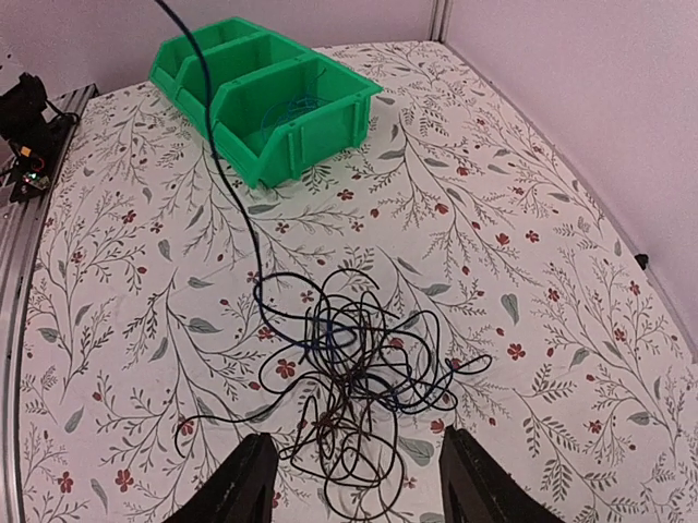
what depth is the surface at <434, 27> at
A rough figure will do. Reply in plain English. About 27 inches from the camera.
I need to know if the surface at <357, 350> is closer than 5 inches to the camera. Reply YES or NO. NO
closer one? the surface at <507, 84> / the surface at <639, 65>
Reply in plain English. Pretty sure it's the surface at <639, 65>.
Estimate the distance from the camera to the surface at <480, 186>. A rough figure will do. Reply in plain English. About 17 inches from the camera.
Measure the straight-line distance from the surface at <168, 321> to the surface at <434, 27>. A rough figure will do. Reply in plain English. Roughly 30 inches.
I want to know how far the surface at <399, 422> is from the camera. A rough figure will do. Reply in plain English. Roughly 11 inches from the viewpoint.
